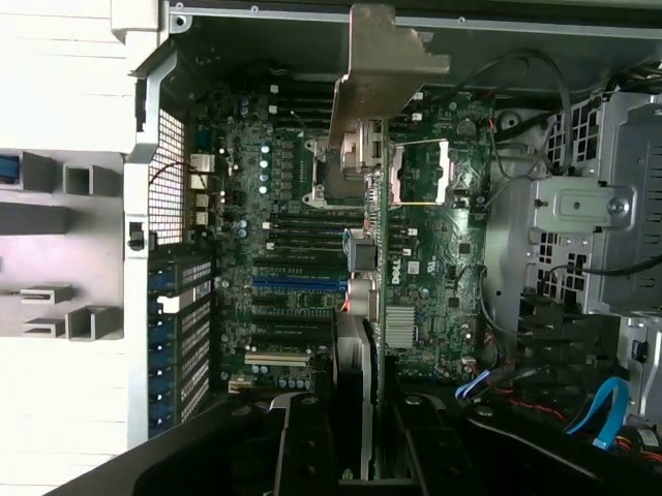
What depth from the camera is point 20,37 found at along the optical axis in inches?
16.93

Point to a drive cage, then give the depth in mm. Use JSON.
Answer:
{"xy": [590, 207], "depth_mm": 349}

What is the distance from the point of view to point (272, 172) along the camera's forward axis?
0.422 metres

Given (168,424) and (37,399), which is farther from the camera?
(37,399)

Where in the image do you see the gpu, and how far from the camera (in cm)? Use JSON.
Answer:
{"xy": [382, 311], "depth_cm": 13.0}

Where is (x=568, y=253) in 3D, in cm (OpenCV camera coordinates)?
(22.9, 0.0, 38.8)

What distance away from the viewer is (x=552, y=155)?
0.421 m

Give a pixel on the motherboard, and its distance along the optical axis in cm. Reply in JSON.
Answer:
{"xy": [280, 207], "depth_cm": 42.5}

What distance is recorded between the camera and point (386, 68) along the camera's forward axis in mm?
98

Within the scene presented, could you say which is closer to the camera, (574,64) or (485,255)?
(574,64)

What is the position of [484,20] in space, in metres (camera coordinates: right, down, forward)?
(0.105, -0.158, 0.273)

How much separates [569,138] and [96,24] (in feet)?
1.582

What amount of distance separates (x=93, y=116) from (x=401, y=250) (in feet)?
1.186

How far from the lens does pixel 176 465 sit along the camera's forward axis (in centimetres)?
8.2

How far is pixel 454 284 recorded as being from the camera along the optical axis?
0.432m

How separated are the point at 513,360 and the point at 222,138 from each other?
38.7 cm

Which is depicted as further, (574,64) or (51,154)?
(51,154)

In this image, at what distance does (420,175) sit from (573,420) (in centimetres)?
26.8

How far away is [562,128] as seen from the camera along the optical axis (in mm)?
406

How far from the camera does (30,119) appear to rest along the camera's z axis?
0.437 meters
